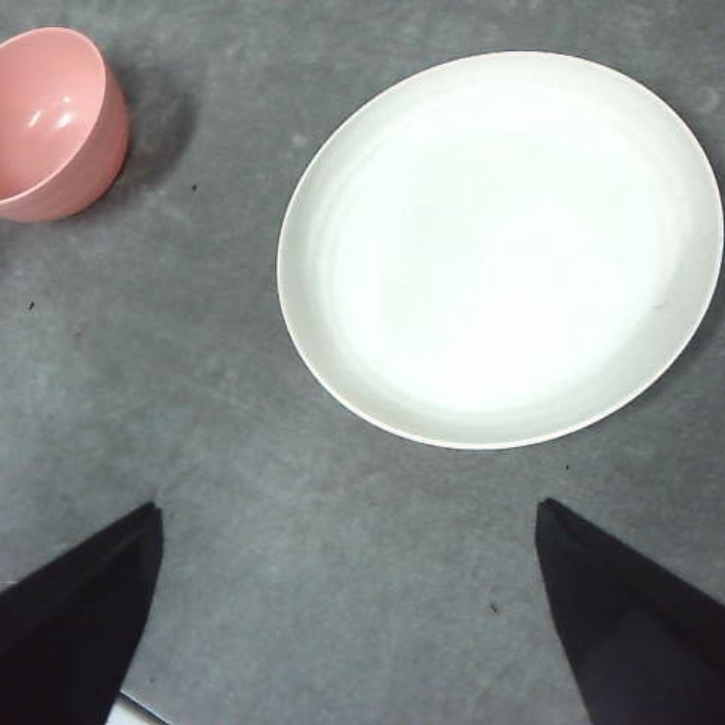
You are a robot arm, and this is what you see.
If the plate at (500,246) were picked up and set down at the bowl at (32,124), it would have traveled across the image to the left.
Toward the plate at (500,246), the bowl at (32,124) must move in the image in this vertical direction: down.
